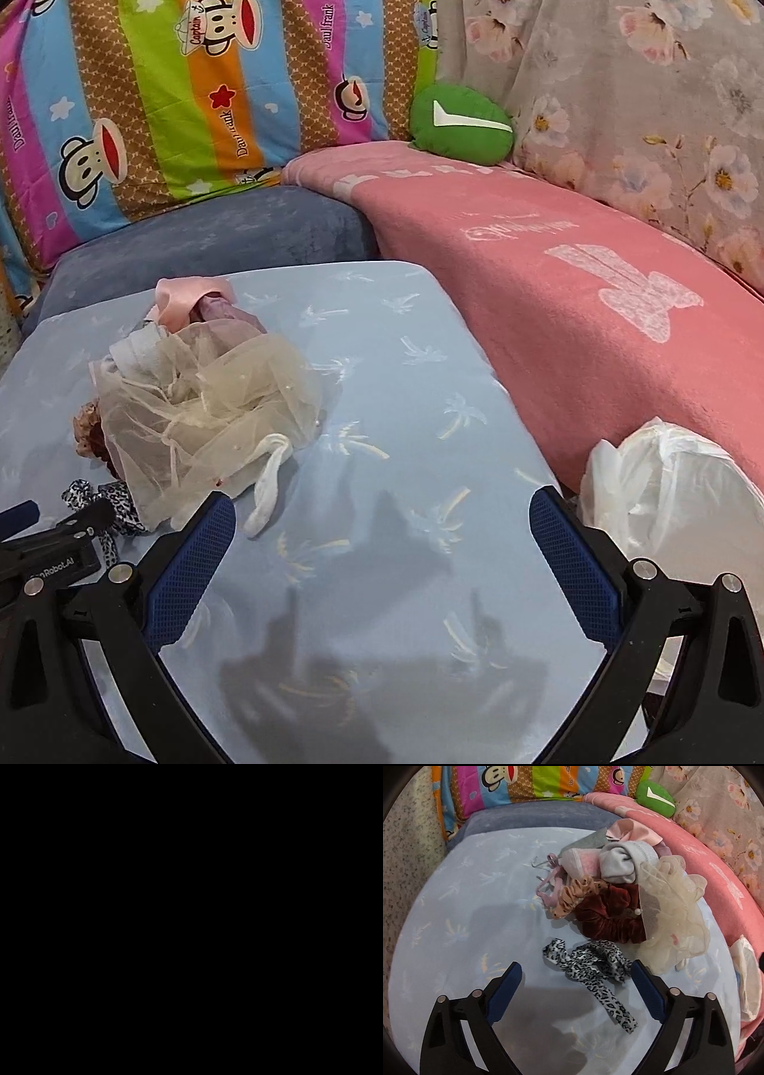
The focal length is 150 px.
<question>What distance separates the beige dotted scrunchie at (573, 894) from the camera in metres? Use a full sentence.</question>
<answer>The camera's distance to the beige dotted scrunchie at (573, 894) comes out to 0.139 meters.</answer>
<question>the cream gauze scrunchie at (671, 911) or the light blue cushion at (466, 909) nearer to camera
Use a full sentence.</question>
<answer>Of the cream gauze scrunchie at (671, 911) and the light blue cushion at (466, 909), nearest the camera position is the cream gauze scrunchie.</answer>
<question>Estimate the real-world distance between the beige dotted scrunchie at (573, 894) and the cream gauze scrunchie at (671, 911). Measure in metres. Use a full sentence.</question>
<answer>Taking depth into account, the beige dotted scrunchie at (573, 894) and the cream gauze scrunchie at (671, 911) are 0.093 meters apart.</answer>
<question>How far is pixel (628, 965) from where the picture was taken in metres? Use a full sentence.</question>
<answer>The z-distance from the camera to pixel (628, 965) is 0.129 meters.</answer>
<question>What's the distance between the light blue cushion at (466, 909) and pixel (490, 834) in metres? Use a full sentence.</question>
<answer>The distance of the light blue cushion at (466, 909) from pixel (490, 834) is about 0.282 meters.</answer>
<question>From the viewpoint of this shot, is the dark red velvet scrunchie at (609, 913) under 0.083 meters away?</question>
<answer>no</answer>
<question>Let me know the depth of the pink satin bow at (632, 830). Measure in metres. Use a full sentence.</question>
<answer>The z-distance from the camera to the pink satin bow at (632, 830) is 0.148 meters.</answer>
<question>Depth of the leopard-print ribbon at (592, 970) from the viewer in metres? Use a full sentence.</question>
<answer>The leopard-print ribbon at (592, 970) sits 0.131 meters from the camera.</answer>
